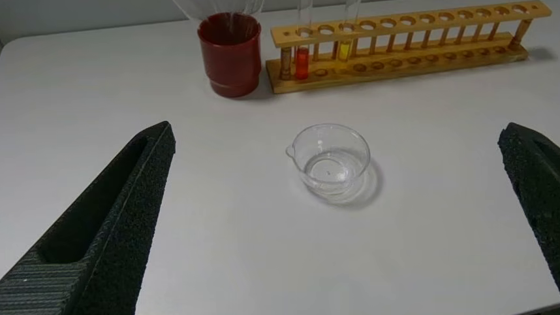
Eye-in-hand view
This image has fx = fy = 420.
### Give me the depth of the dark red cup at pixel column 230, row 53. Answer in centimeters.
52.1 cm

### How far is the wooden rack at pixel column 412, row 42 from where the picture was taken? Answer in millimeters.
649 mm

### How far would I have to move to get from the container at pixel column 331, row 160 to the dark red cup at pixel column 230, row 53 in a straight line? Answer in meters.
0.182 m

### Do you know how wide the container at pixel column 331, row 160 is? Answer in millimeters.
107 mm

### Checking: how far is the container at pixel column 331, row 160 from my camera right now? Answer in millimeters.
511 mm

